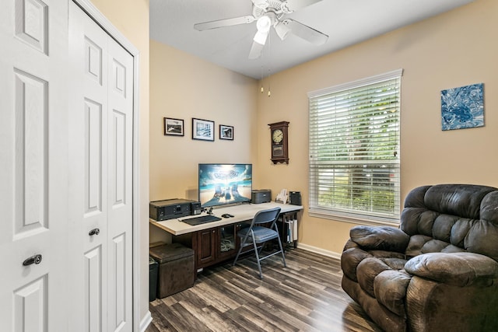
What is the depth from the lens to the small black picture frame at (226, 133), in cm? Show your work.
Edges: (226, 125), (226, 140)
Actual size across the view: about 23.2 cm
Size in the image = 140 - 125 = 15 px
Focal length: about 240 px
Distance from the camera = focal length * actual size / size in the image = 240 * 23.2 / 15 = 371.2 cm
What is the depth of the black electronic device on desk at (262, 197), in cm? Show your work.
Edges: (251, 196), (271, 196)
Actual size across the view: about 31.4 cm
Size in the image = 271 - 251 = 20 px
Distance from the camera = focal length * actual size / size in the image = 240 * 31.4 / 20 = 376.8 cm
